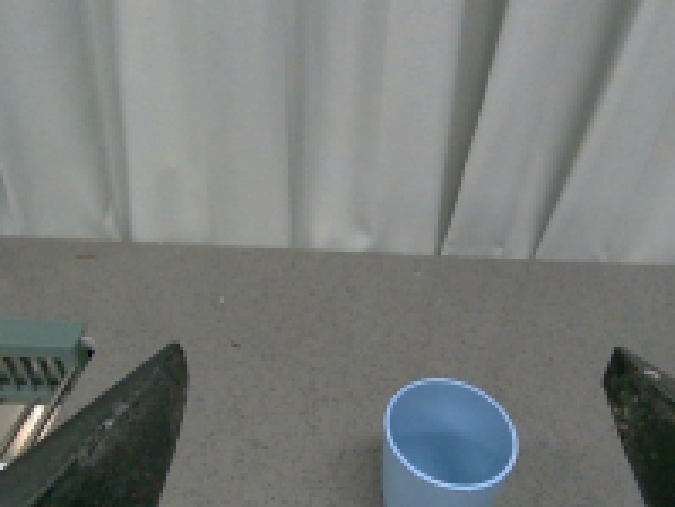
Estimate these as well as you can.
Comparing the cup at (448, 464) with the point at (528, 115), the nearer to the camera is the cup at (448, 464).
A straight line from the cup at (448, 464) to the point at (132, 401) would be 0.321 metres long.
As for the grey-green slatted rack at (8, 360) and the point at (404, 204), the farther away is the point at (404, 204).
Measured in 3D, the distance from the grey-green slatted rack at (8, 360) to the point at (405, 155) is 0.459 metres.
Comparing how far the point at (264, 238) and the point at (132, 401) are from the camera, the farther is the point at (264, 238).
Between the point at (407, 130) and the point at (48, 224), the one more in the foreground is the point at (407, 130).
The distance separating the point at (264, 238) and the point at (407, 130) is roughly 0.228 metres.
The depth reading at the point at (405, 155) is 0.584 metres.
